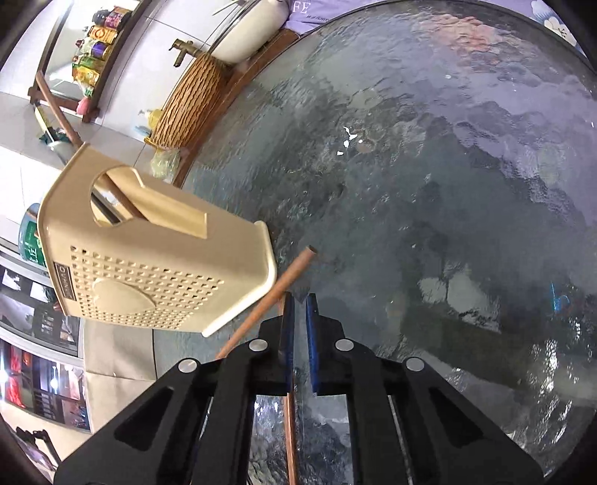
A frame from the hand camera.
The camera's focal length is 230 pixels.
From the viewpoint of this photo, the spot at pixel (x=234, y=376) is 2.4 in away.
Going straight from the spot at pixel (x=108, y=319) to the spot at pixel (x=469, y=121) covers 11.1 in.
The spot at pixel (x=469, y=121) appears at a camera distance of 3.3 in.
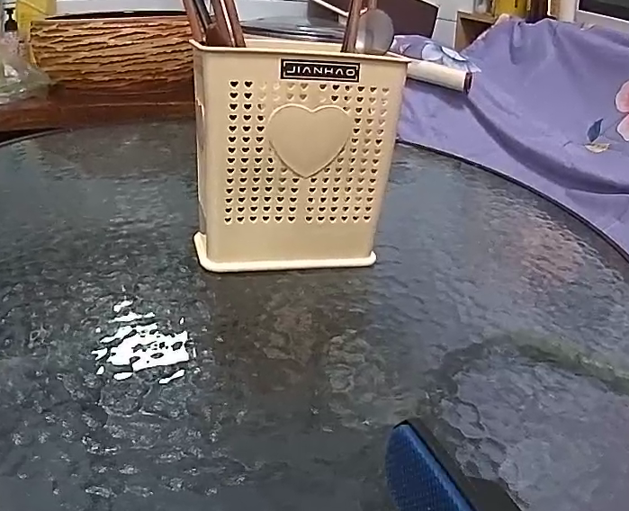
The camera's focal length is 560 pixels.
From the viewpoint of this photo, the spot at pixel (x=85, y=271) is 14.4 in away.
Going straight from the spot at pixel (x=116, y=191) to the spot at pixel (x=552, y=400) covers 16.5 in.
The spot at pixel (x=238, y=285) appears at a camera distance of 14.8 in.
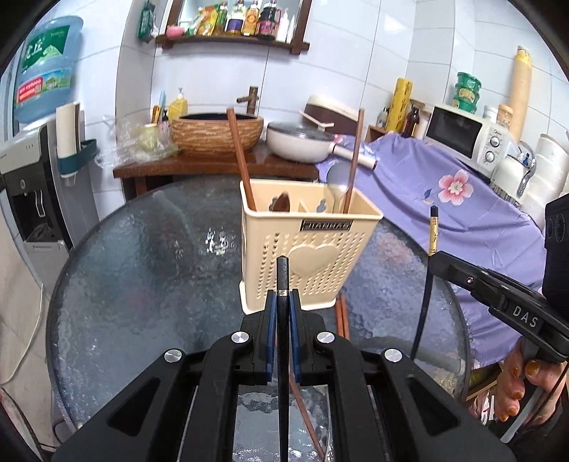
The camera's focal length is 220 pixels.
From the viewpoint of this photo, the spot at pixel (x=458, y=304) is 13.0 in away.
Going straight from the spot at pixel (x=117, y=264) to the spot at pixel (x=458, y=304) covers 25.5 in.
The spot at pixel (x=188, y=196) appears at a camera distance of 19.5 in.
